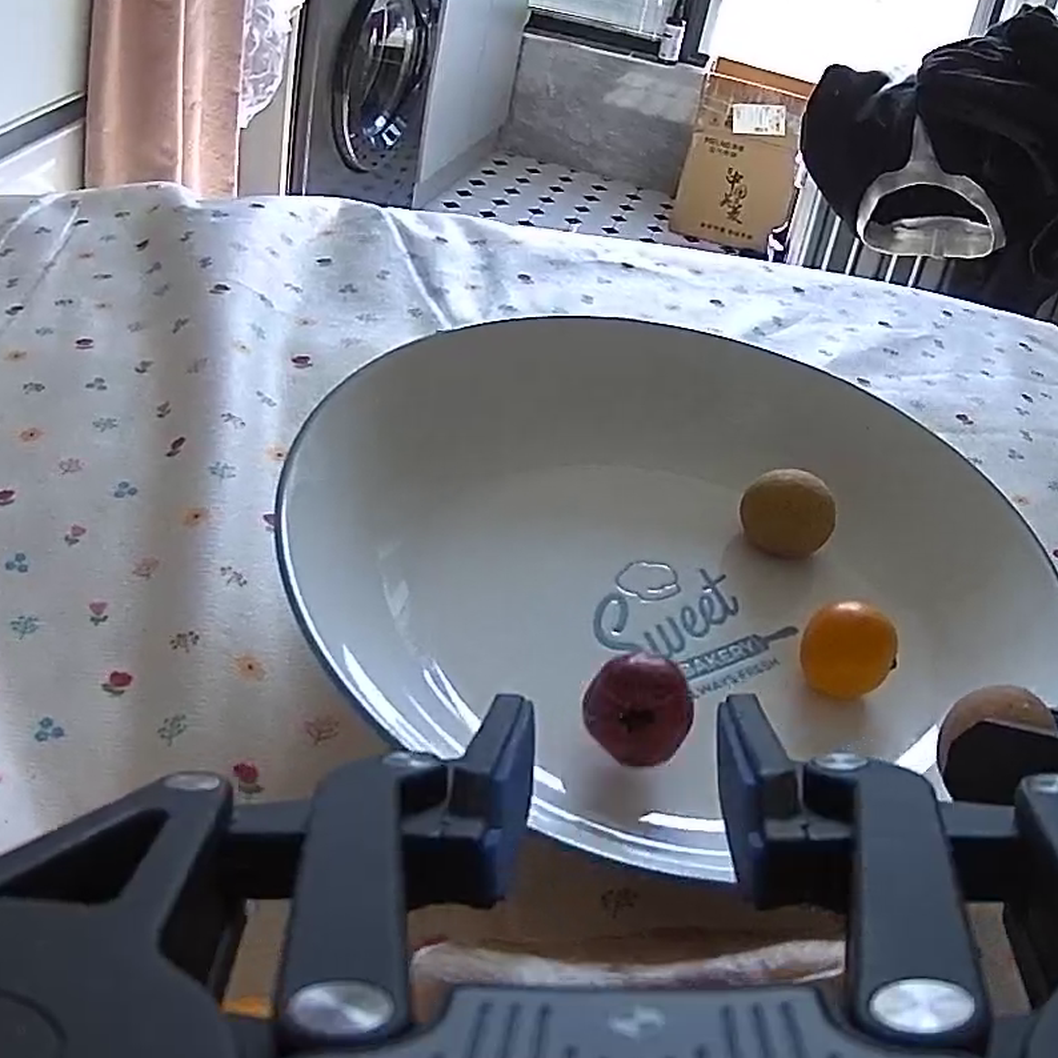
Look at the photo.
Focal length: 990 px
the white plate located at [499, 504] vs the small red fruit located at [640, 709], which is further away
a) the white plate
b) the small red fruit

a) the white plate

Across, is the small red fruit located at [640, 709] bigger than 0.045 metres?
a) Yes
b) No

b) No

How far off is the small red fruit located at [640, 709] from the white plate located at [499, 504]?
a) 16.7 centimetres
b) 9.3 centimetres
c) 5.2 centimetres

b) 9.3 centimetres

